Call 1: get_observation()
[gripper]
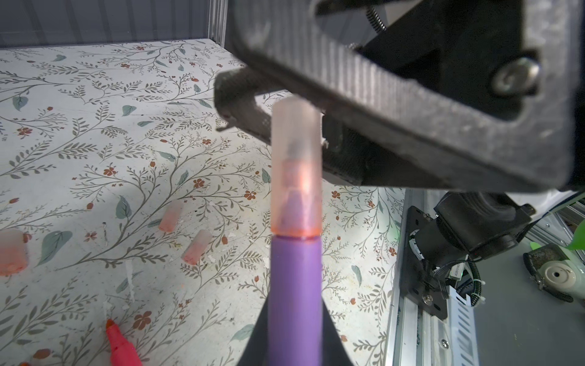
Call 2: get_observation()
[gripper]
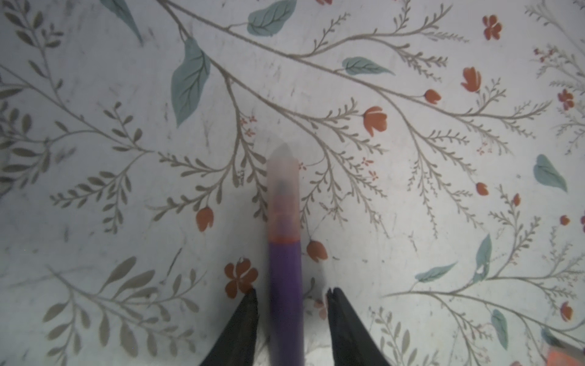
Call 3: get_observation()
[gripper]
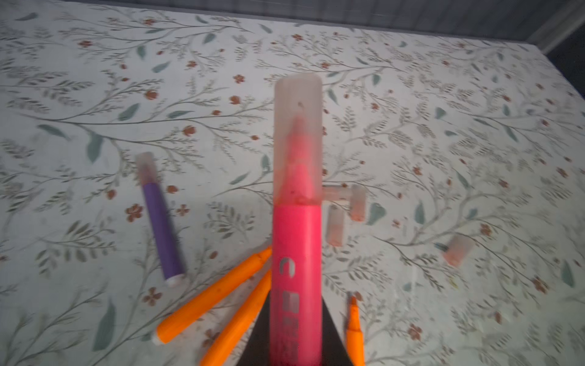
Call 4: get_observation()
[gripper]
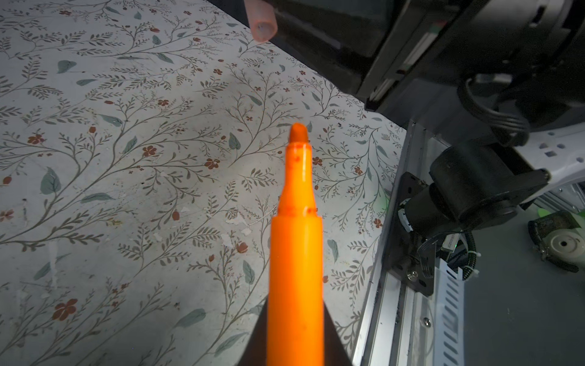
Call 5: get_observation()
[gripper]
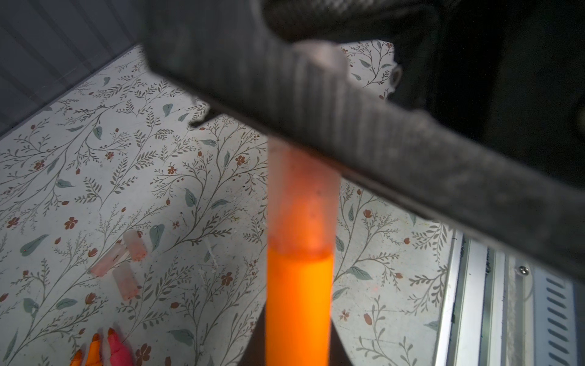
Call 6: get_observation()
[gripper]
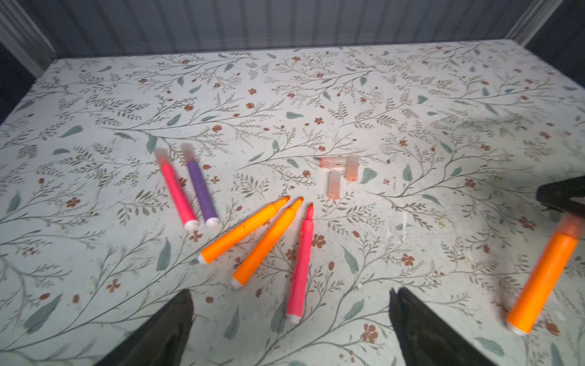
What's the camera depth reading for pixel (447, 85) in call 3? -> 37.9 centimeters
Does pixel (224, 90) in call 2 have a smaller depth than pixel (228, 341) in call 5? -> yes
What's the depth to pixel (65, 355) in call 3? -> 15.7 centimeters
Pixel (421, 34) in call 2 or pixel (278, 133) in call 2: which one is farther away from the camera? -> pixel (421, 34) in call 2
